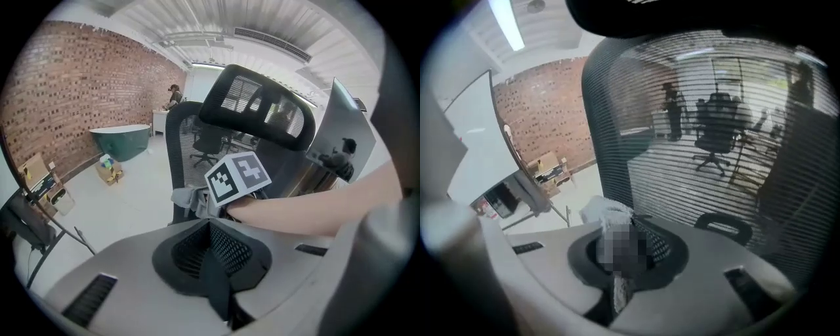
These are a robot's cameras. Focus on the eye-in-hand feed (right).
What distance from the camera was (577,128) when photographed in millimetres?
1922

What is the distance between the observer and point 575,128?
75.27 inches

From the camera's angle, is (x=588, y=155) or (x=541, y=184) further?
(x=588, y=155)

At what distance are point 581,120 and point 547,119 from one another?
713 millimetres

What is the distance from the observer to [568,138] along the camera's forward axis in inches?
74.41

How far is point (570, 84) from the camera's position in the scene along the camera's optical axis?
1510mm

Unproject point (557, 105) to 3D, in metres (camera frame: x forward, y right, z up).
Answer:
(1.531, -1.483, 1.242)

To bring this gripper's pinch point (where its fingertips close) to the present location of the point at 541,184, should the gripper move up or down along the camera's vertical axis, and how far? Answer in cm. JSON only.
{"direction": "down", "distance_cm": 24.1}

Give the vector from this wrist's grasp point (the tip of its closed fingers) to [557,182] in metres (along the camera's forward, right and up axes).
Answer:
(1.427, -1.335, -0.231)

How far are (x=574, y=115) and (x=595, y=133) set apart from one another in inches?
88.72

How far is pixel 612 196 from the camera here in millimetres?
181

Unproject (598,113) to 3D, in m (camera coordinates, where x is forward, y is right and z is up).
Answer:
(0.142, -0.052, 0.085)

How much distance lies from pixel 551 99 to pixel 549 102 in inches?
3.02

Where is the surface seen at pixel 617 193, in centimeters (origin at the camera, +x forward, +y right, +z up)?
(17.4, -2.5, -4.8)

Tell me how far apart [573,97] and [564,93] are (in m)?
0.199

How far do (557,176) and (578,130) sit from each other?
107.5cm

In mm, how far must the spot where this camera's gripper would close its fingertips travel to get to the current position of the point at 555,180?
2015

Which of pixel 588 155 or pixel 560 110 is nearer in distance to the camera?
pixel 560 110

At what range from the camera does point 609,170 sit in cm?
16.5

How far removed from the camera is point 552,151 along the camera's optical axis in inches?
69.65

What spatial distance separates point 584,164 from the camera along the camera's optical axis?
2.281 m

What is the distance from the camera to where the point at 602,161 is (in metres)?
0.166

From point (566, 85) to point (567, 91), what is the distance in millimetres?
135
